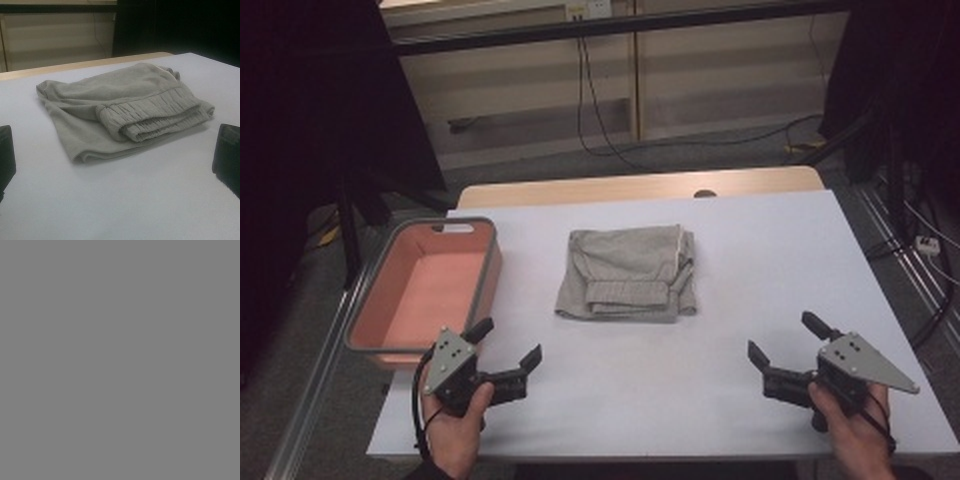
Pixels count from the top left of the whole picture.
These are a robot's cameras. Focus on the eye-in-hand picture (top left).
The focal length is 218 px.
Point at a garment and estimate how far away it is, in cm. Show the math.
Position in the image: (120, 106)
Endpoints: (53, 124), (196, 97)
Size in pixels = √((196 - 53)² + (124 - 97)²) = 146 px
True size ≈ 20.0 cm
Depth = focal length × true size / size in pixels = 218 × 20.0 / 146 = 29.9 cm
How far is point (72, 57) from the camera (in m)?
1.717
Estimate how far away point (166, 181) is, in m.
0.221
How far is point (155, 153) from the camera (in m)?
0.258
